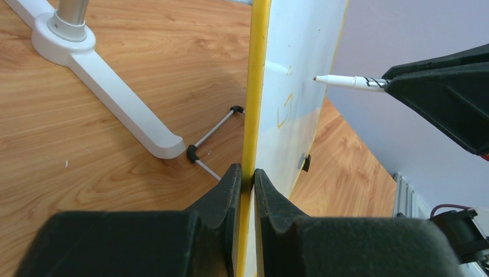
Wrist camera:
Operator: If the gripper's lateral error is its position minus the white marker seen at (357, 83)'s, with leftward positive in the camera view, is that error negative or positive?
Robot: Positive.
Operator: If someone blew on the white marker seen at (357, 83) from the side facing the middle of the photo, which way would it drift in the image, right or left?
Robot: Right.
